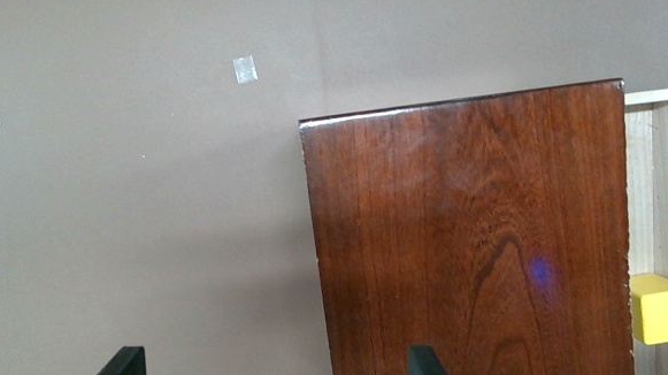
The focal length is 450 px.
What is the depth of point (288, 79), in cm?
54.0
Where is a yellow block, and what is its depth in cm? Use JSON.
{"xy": [649, 287], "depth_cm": 42.9}
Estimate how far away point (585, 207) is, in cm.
35.2
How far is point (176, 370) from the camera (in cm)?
58.9
